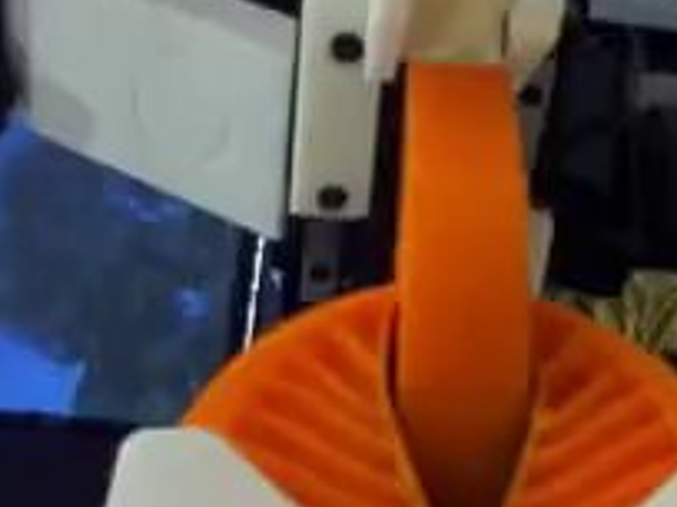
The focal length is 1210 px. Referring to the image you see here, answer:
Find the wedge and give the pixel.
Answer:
[462,296]

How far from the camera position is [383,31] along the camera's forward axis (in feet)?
0.730

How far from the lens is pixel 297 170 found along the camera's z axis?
29.3 centimetres

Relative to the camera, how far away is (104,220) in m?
2.635

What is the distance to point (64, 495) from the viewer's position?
191.5cm

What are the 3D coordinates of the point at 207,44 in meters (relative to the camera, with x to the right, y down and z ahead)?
(-0.033, -0.053, 0.311)

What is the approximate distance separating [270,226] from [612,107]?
117 millimetres

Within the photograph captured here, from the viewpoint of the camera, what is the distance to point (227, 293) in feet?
8.492

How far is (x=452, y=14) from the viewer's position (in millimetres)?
221

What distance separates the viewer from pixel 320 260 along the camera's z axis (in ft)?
1.048

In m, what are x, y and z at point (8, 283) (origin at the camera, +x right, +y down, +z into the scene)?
(-0.679, 0.062, 2.582)

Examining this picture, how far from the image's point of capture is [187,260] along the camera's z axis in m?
2.610
